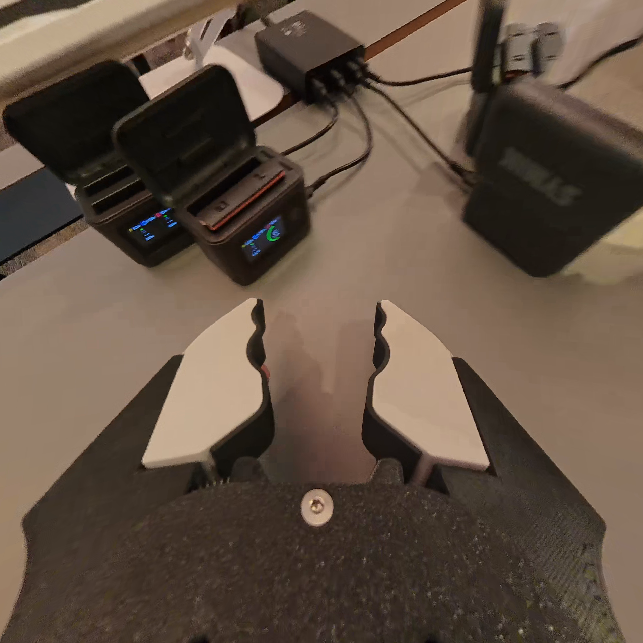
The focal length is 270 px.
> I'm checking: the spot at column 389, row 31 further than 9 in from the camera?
yes
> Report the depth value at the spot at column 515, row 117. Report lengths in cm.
11.8 cm
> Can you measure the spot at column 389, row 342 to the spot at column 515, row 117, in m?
0.116 m
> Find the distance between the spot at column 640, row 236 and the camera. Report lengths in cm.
18.0 cm
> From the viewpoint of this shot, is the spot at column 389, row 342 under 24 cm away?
yes
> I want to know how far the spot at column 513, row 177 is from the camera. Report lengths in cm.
13.5 cm
